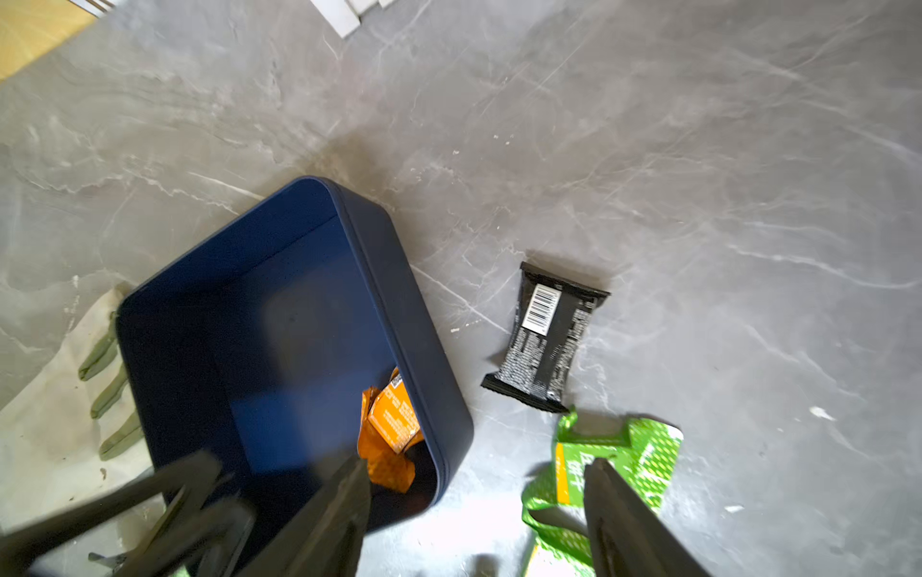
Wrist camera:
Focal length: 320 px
Question: State whether the green packet at [643, 450] appears left or right of the gripper.
(a) right
(b) left
Answer: a

Question: Looking down the gripper's axis, how far ahead of the tips is the green packet at [643, 450]?
(a) 69mm
(b) 36mm
Answer: a

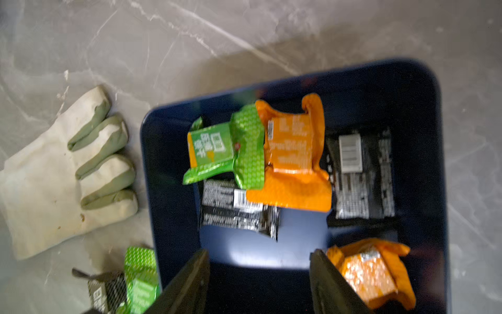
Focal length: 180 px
Question: State whether the orange cookie at [372, 272] appears left or right of the gripper.
(a) left
(b) right
Answer: b

Question: Looking down the gripper's axis, how far ahead of the tips is the orange cookie at [372, 272]?
(a) 36mm
(b) 63mm
(c) 21mm
Answer: c

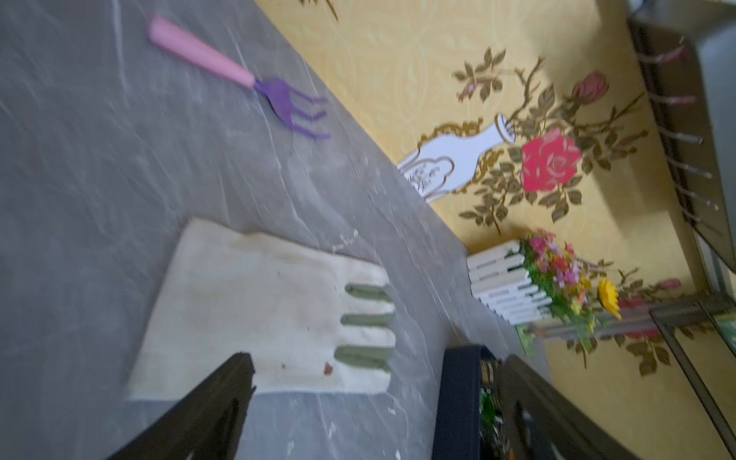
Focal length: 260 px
Question: State whether the box at [458, 398] appears left or right of the gripper.
(a) right
(b) left
Answer: a

Question: Looking down the gripper's axis, how far ahead of the tips is the box at [458, 398]?
(a) 38mm
(b) 76mm
(c) 150mm
(d) 296mm
Answer: c

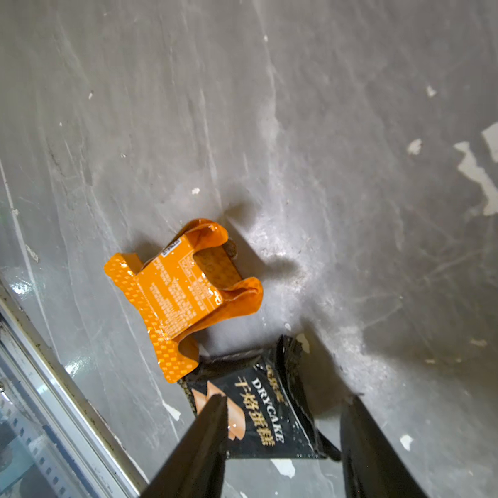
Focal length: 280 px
Question: State whether the orange packet at [178, 289] appears left or right of the gripper.
(a) right
(b) left
Answer: b

Question: Looking down the gripper's axis, how far ahead of the tips is the orange packet at [178, 289]?
(a) 20mm
(b) 10mm
(c) 39mm
Answer: c

